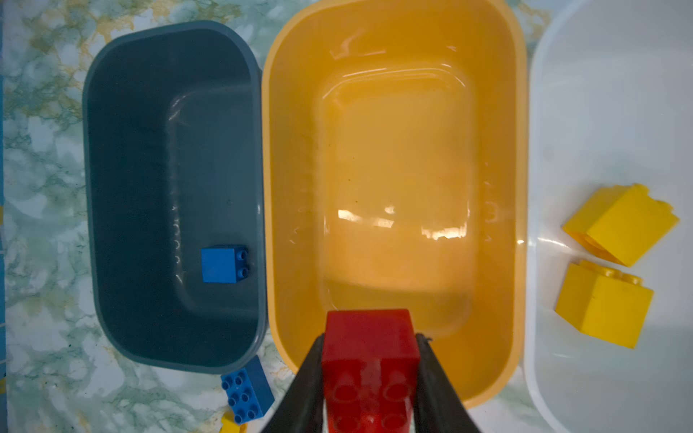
The distance from the camera to the spot at (x=222, y=39) is 17.4cm.
The range from the camera to the spot at (x=155, y=151) is 25.1cm.
The Euclidean distance from the spot at (x=302, y=165) to the spot at (x=388, y=200) measures 8.1cm.
The spot at (x=452, y=306) appears at a camera distance of 20.6cm.
Seen from the camera, the spot at (x=388, y=200) lies further off than the spot at (x=466, y=17) by about 6.8cm.
The camera sees the spot at (x=639, y=298) at a depth of 15.3cm.
